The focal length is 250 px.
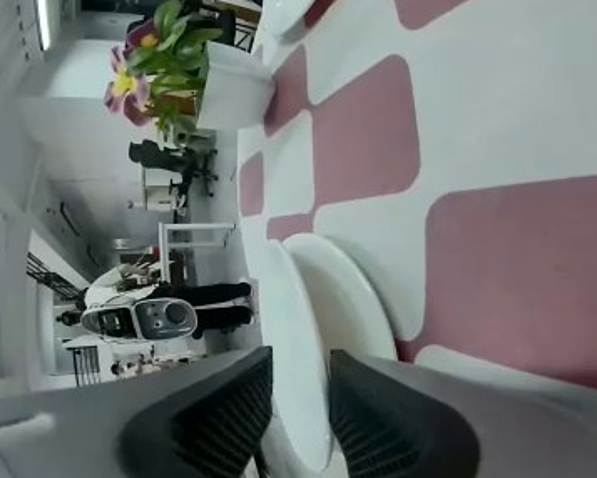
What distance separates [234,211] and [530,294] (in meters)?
2.652

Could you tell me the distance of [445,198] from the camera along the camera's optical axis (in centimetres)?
9.1

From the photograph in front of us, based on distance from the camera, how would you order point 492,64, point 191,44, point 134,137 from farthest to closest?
1. point 134,137
2. point 191,44
3. point 492,64

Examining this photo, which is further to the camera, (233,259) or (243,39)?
(233,259)

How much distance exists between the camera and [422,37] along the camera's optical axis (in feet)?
0.287

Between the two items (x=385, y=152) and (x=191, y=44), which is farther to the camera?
(x=191, y=44)

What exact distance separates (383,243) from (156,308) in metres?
1.887

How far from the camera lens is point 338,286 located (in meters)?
0.137

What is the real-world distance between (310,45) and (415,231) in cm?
16.3

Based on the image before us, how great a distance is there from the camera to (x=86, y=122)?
2751 millimetres

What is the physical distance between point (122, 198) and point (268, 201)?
545.1 cm

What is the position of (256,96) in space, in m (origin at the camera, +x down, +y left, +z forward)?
(-0.131, 0.039, 0.212)

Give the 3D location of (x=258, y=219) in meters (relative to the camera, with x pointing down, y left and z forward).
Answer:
(-0.021, 0.043, 0.270)

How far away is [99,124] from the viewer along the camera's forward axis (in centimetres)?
285.8

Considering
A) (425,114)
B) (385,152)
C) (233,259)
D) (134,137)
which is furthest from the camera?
(134,137)

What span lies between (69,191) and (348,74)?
18.430 feet

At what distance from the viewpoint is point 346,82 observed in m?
0.135

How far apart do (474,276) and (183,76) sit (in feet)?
0.787

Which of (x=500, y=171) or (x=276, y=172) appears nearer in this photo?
(x=500, y=171)

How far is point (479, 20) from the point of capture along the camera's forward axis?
0.064 meters

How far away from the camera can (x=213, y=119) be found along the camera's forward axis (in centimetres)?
21.7

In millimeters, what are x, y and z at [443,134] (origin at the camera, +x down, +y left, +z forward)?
(-41, -58, 88)

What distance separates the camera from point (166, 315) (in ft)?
5.382
